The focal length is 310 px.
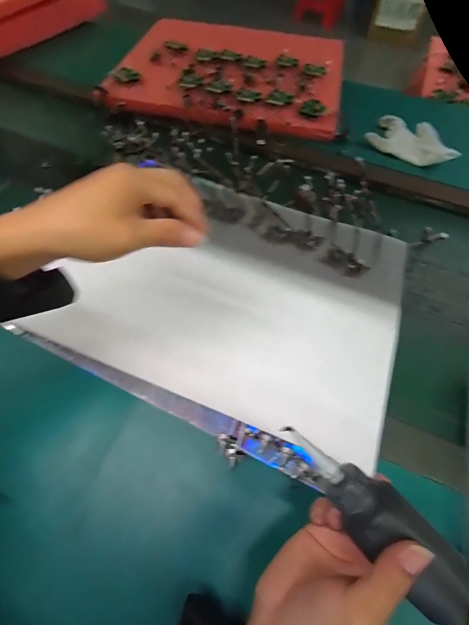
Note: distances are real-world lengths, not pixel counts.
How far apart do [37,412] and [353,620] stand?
361 mm

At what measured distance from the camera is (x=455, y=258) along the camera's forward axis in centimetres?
48.2

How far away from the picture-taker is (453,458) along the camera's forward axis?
337 millimetres

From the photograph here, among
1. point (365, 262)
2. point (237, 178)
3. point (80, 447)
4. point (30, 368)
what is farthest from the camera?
point (237, 178)

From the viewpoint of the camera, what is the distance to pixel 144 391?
37.4cm

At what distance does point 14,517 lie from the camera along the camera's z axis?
31.2cm

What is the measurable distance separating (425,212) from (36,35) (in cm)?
105.8

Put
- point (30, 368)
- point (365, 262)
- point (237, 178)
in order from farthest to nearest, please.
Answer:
point (237, 178), point (365, 262), point (30, 368)

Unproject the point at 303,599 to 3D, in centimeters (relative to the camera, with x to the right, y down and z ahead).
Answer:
(4.6, 19.2, 21.1)

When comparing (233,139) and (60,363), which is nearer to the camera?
(60,363)

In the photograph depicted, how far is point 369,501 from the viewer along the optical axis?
21.2 cm

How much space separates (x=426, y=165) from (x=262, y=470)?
0.607m

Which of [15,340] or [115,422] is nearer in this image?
[115,422]

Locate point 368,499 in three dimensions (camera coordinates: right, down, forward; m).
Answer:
(0.090, 0.126, 0.213)

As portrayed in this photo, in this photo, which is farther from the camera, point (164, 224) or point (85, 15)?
point (85, 15)

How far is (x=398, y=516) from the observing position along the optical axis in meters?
0.206

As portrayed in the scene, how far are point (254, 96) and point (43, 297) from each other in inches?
23.27

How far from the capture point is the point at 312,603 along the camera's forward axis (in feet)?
0.678

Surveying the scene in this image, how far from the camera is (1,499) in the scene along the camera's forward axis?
1.042 ft

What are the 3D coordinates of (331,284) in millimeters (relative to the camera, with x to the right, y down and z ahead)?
(138, -41, 447)

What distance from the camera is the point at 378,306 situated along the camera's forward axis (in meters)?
0.420

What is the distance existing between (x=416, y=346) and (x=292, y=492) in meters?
0.237

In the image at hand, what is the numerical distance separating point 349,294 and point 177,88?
556 millimetres
